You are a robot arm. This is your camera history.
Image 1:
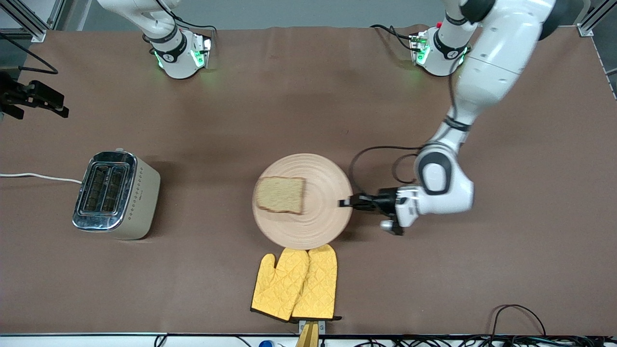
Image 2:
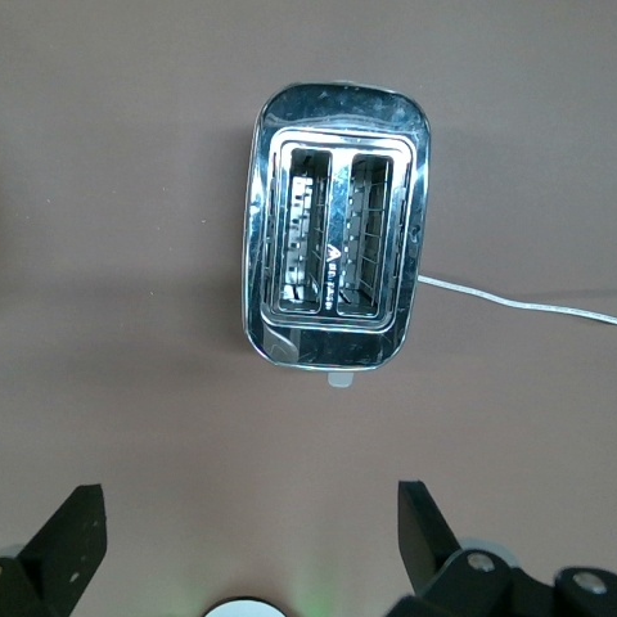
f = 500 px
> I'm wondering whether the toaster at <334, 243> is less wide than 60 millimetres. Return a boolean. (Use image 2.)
false
